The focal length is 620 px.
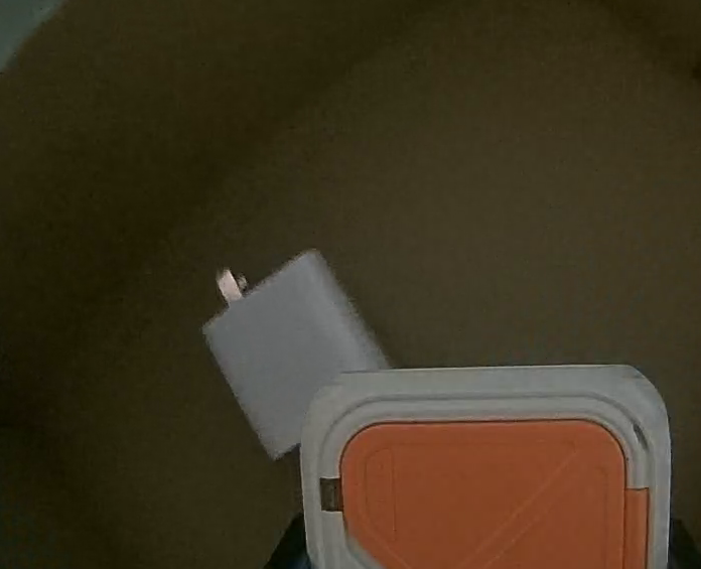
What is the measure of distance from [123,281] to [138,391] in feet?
0.147

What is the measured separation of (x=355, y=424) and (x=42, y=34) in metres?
0.130

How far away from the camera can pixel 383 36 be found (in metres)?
0.235

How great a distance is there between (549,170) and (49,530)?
0.747ft

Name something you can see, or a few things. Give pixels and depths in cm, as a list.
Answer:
- white charger (292, 347): 19.3 cm

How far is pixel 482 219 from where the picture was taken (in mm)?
212

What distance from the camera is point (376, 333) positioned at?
0.213 meters

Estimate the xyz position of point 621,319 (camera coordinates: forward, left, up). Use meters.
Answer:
(0.193, -0.090, -0.010)

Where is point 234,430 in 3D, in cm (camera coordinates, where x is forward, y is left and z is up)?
(22.0, 4.3, -5.1)

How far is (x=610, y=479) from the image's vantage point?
0.293ft

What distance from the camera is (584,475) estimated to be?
0.297 feet

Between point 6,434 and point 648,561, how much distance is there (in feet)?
0.791

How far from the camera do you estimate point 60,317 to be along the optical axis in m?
0.234

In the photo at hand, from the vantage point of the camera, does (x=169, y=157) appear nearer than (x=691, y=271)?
No

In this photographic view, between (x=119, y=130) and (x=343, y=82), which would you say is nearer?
(x=119, y=130)

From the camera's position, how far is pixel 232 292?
0.692 ft

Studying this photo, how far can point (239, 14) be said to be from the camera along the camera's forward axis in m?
0.184
